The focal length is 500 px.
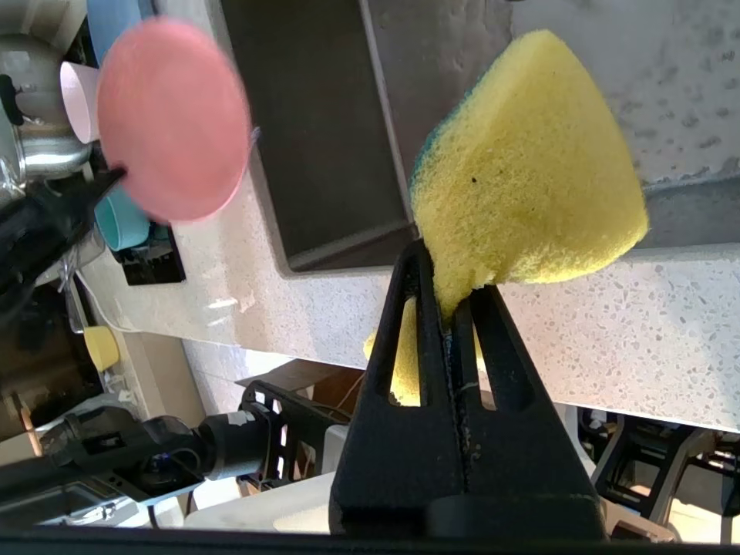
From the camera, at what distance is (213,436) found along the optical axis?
2.182 feet

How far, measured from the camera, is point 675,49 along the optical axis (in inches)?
16.23

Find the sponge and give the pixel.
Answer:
(526, 176)

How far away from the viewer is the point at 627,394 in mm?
301

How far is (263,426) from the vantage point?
708 mm

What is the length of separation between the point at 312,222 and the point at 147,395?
95.1 centimetres

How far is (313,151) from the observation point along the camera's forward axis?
0.626 m

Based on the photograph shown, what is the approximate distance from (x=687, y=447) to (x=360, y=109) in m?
0.819

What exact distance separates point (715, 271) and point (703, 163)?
228mm

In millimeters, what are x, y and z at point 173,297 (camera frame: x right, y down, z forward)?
(-349, 35, 893)

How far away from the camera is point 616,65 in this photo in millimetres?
449

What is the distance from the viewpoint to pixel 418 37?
595mm

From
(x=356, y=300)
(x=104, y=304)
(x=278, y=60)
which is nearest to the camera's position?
(x=356, y=300)

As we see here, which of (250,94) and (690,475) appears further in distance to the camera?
(690,475)

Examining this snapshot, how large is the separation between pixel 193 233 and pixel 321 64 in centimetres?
30.6

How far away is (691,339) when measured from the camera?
26.4cm

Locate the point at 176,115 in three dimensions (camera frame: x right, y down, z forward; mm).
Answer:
(-199, -166, 517)

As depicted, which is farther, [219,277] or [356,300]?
[219,277]
